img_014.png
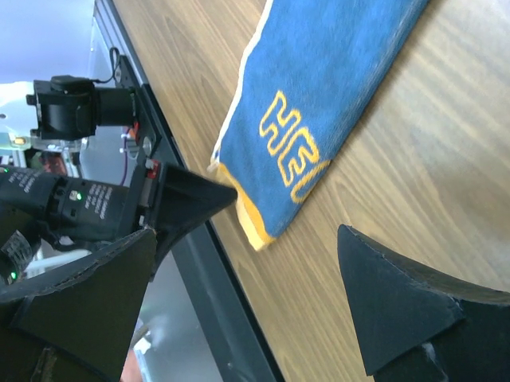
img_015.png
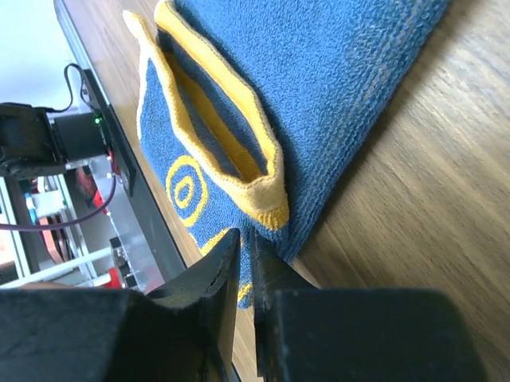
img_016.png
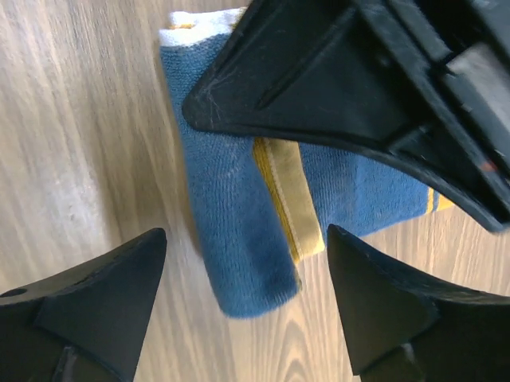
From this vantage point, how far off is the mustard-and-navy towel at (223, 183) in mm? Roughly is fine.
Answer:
Around 138 millimeters.
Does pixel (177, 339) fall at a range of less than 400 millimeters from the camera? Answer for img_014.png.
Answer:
No
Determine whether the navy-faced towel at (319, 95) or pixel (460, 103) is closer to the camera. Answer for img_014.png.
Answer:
Should be pixel (460, 103).
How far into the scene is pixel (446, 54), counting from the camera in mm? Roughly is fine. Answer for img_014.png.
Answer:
167 millimeters, roughly.
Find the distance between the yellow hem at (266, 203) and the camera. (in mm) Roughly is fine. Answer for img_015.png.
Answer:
Maybe 112 millimeters.
